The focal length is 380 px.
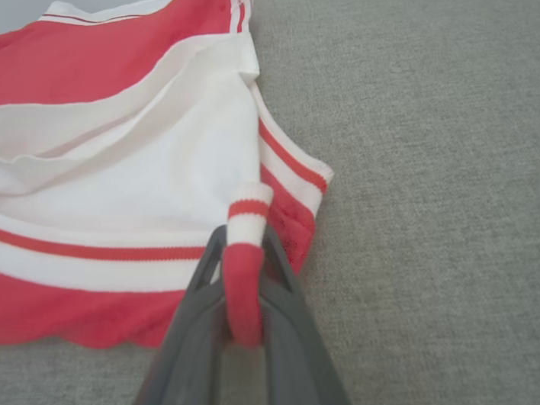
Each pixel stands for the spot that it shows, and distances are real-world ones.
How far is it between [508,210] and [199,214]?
0.322 feet

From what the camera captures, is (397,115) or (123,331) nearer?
(123,331)

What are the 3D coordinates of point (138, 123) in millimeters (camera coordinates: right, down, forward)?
(-56, -34, 157)

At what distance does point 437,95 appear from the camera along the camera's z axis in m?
0.157

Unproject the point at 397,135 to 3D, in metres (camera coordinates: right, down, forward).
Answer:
(0.048, -0.025, 0.145)

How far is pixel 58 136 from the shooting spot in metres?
0.164

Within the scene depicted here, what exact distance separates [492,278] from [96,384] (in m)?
0.119

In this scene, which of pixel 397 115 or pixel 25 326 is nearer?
pixel 25 326

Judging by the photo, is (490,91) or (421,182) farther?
(490,91)

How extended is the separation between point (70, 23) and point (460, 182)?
0.903 ft

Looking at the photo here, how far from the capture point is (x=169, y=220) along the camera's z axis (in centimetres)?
12.6

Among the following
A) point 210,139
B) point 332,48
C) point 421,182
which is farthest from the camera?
point 332,48

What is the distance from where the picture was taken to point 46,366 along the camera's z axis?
0.111m

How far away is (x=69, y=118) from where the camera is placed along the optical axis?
0.166 meters

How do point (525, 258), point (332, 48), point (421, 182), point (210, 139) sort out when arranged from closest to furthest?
point (525, 258) → point (421, 182) → point (210, 139) → point (332, 48)

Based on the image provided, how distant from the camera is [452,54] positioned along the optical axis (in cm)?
17.4

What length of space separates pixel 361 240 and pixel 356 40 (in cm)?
12.2

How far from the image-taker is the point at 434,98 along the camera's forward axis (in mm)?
156

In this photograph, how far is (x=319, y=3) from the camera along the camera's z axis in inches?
9.30

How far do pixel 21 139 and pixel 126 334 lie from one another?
110 millimetres

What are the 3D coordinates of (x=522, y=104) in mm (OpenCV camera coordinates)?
(96, -38, 147)

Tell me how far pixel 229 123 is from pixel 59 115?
0.079 m

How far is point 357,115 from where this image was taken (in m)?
0.156
